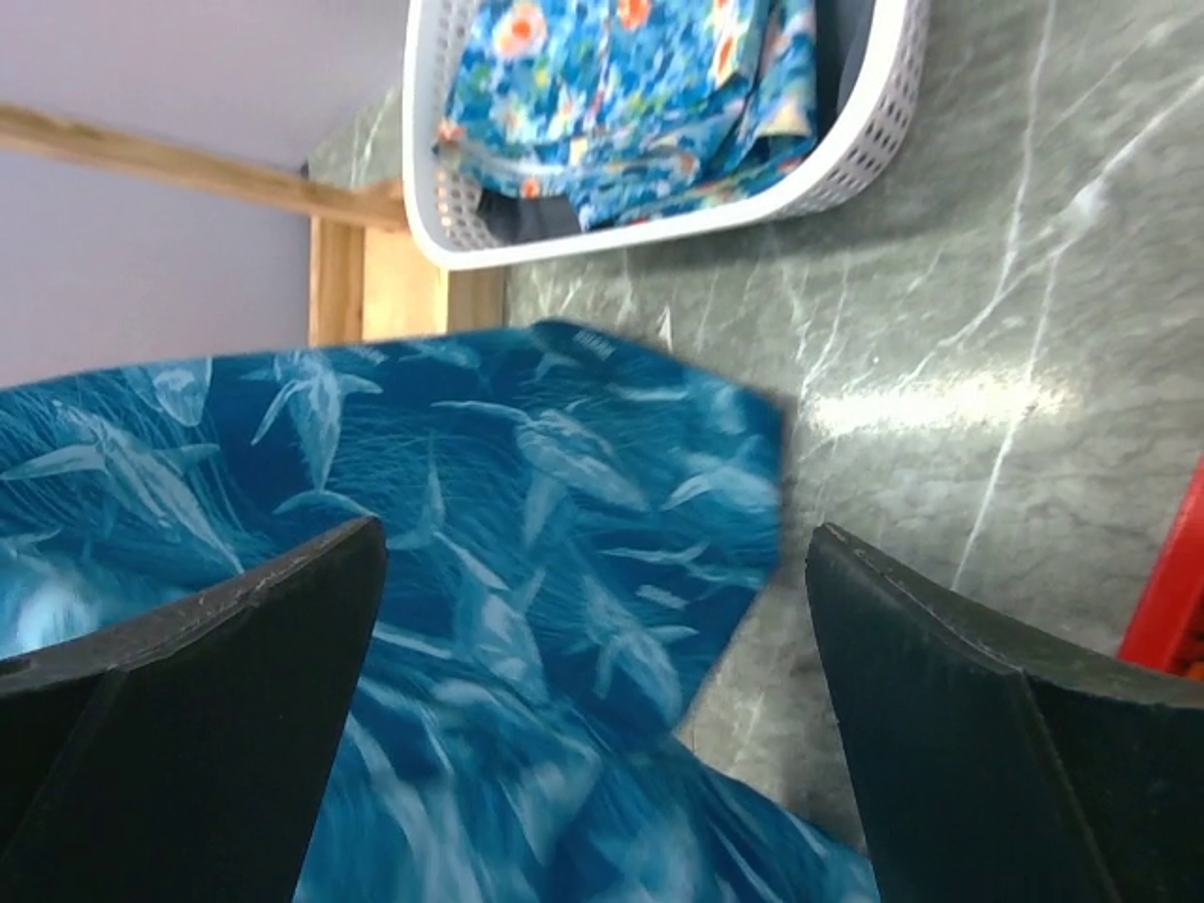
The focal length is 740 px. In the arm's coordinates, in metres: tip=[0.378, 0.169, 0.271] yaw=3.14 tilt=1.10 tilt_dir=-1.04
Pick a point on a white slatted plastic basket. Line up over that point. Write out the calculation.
White slatted plastic basket: pixel (851, 142)
Where the gripper would land: (1017, 488)
Error right in the picture ≈ -0.034 m
Error up in the picture ≈ 0.141 m
Picture right, in the arm's axes = (cos(yaw), sin(yaw)) = (cos(3.14), sin(3.14)) = (-1.000, 0.002)
Picture up, in the arm's axes = (-sin(yaw), cos(yaw)) = (-0.002, -1.000)
Move = error right × picture right + error up × picture up = -0.034 × (-1.000, 0.002) + 0.141 × (-0.002, -1.000) = (0.034, -0.141) m
New position = tip + move = (0.378, 0.169) + (0.034, -0.141) = (0.412, 0.028) m
Length of the move = √(0.034² + (-0.141)²) = 0.145 m
Lined up to begin with (within 0.02 m)? 0.145 ≥ 0.02, so no
